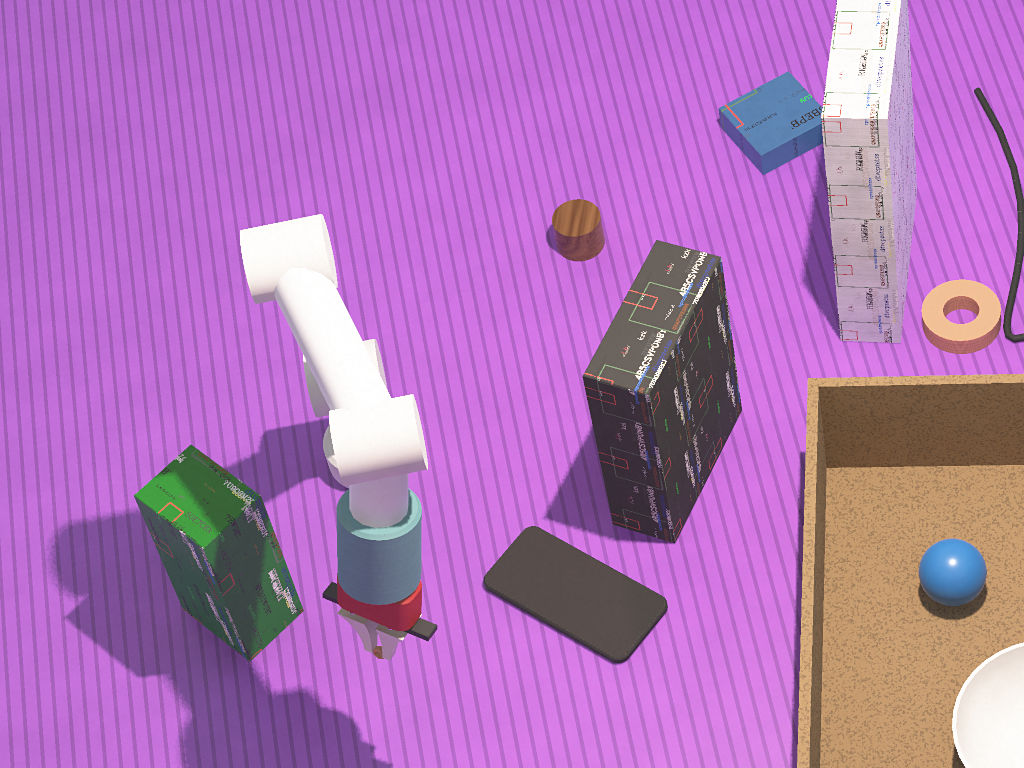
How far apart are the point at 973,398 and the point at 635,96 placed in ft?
1.835

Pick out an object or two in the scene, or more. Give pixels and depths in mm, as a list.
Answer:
- cylinder [578,230]: 2630 mm

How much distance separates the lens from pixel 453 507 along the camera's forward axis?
2.505 m

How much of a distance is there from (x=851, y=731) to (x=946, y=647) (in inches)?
4.34

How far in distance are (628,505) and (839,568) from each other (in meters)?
0.186

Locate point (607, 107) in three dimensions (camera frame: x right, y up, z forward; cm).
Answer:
(9.3, 26.8, 276.7)

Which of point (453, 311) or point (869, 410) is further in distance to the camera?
point (453, 311)

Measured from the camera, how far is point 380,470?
2.093 m

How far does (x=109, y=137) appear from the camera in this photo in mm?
2840

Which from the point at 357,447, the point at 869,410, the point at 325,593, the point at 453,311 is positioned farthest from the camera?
the point at 453,311

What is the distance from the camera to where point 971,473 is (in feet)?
8.019

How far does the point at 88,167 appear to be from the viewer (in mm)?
2819

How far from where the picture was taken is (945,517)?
7.943ft

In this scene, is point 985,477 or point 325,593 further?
point 985,477

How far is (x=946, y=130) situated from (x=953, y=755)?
673mm

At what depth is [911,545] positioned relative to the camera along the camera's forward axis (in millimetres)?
2409

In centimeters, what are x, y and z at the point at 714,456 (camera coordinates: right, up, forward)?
(17.6, -6.3, 248.4)

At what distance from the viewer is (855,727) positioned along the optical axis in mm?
2311
